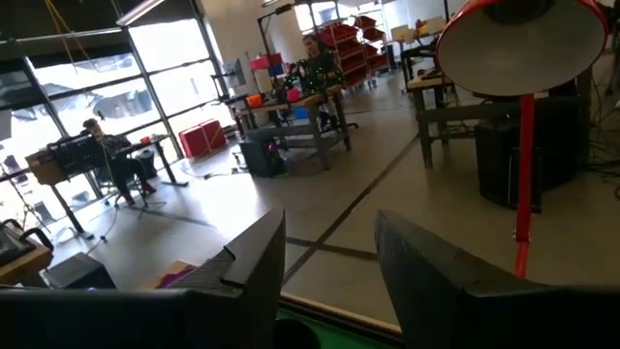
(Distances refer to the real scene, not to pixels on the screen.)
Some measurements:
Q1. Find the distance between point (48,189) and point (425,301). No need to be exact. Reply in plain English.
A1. About 16 feet apart.

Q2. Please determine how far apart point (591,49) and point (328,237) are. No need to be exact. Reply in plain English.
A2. About 8 feet apart.

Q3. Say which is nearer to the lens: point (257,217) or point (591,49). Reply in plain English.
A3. Point (591,49) is nearer.

